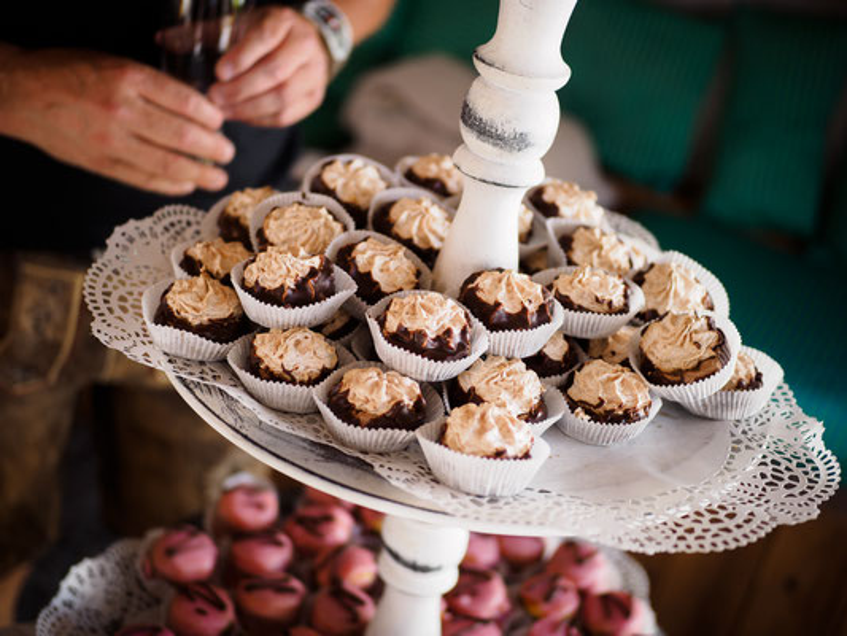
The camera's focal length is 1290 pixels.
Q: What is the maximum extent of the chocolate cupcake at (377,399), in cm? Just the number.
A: 3.8
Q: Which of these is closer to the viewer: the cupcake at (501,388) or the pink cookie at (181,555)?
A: cupcake
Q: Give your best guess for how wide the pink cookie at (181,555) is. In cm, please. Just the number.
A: 3.9
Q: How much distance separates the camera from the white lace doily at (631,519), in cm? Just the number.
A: 48.0
